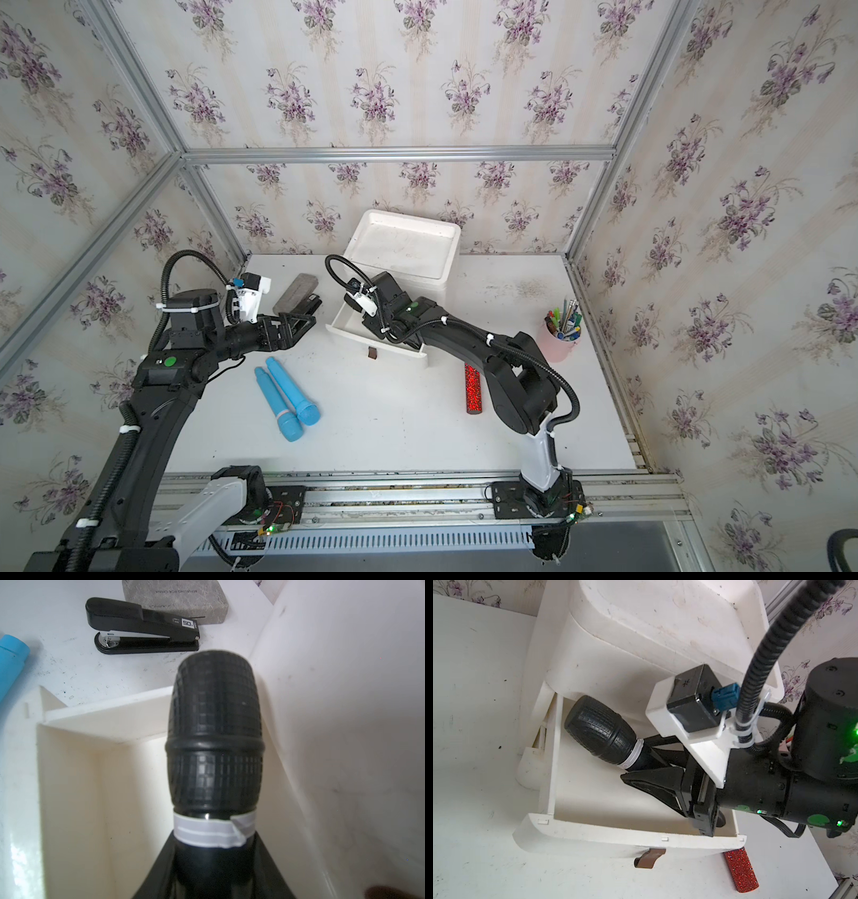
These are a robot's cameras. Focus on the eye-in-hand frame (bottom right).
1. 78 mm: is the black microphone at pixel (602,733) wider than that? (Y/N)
N
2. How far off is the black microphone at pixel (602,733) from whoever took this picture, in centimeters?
24.2 cm
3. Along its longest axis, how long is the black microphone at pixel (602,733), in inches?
3.5 in
